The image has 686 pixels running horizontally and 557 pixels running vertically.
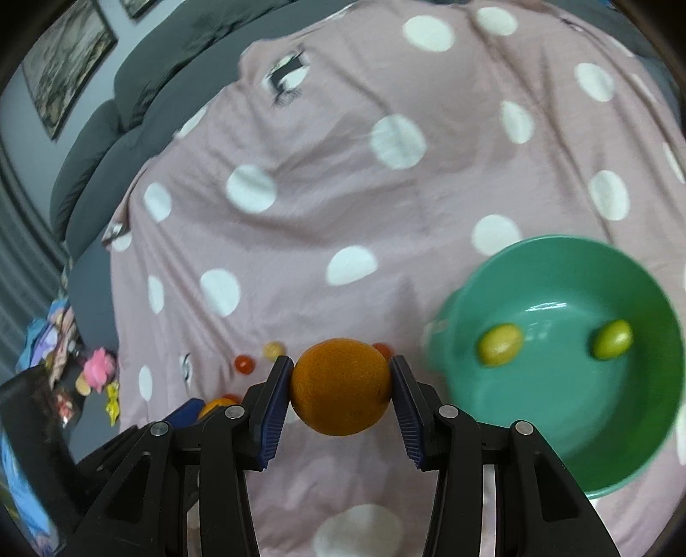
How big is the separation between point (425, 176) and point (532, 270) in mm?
186

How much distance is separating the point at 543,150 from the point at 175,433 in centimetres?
47.2

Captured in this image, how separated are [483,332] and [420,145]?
0.771 feet

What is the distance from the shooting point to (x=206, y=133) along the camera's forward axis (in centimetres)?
29.7

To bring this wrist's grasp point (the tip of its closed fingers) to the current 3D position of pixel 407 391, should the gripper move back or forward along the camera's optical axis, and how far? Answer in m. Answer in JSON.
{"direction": "back", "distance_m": 0.037}

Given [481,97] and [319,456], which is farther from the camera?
[481,97]

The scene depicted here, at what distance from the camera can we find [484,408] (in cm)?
18.9

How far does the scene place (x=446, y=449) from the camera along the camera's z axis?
0.064 m

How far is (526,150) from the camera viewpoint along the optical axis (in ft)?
0.902

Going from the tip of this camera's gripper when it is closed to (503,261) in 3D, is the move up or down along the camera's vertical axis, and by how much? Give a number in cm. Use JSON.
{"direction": "up", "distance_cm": 6.3}

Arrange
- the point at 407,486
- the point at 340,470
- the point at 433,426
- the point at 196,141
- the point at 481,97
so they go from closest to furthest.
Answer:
the point at 433,426
the point at 407,486
the point at 340,470
the point at 481,97
the point at 196,141

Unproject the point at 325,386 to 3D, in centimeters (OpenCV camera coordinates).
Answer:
(-0.7, 3.8, 10.2)

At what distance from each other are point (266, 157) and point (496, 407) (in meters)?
0.374

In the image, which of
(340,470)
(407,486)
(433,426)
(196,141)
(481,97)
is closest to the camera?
(433,426)

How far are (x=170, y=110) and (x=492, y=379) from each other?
2.328 feet

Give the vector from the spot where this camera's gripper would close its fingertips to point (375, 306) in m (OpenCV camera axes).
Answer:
(0.037, -0.021, 0.168)

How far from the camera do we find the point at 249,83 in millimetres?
268

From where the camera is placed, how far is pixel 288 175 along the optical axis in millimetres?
309

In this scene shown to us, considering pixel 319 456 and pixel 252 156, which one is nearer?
pixel 319 456

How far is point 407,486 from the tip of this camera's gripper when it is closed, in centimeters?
13.1

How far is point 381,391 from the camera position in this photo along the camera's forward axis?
10.5cm

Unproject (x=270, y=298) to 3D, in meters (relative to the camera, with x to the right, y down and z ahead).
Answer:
(-0.100, 0.008, 0.360)

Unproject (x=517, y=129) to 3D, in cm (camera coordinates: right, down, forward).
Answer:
(25.6, -23.9, 26.6)

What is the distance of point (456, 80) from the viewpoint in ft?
0.765

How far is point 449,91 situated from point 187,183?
392 mm

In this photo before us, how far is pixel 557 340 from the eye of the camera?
0.601 feet

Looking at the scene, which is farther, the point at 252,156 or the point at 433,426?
the point at 252,156
